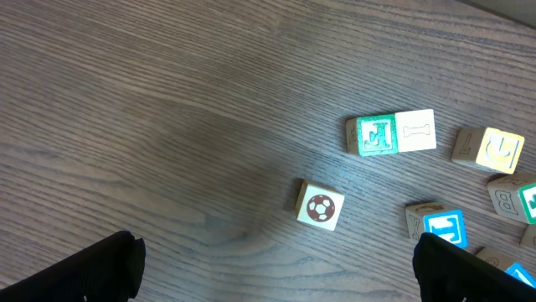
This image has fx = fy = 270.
Suppose the green-faced cube near (x=371, y=130) gets flicked horizontally so it leaves the picture as soon as possible. Does it go left or right? -> right
If a pan meant to centre the green-faced cube near (x=371, y=130) went the wrong way, which edge of the view would the green-faced cube near (x=371, y=130) drift toward, left or right? -> right
